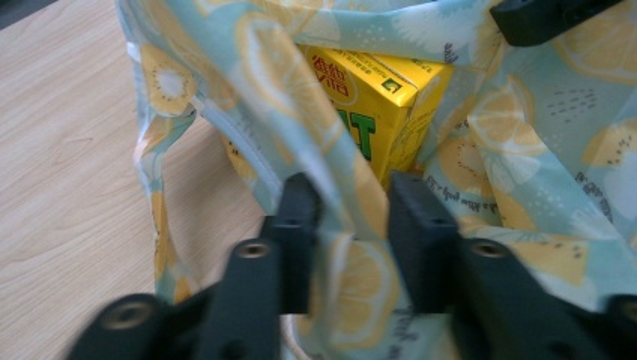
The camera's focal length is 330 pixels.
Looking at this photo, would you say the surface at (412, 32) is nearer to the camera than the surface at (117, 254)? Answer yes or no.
yes

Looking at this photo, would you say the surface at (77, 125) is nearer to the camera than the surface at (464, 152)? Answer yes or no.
no

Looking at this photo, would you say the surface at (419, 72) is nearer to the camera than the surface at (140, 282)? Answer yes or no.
yes

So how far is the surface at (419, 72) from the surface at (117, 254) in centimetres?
21.3 cm

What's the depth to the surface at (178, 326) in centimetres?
6.3 cm

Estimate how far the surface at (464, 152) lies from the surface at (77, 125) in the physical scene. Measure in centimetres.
29.1 cm

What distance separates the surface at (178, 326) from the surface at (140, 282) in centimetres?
16.9 cm

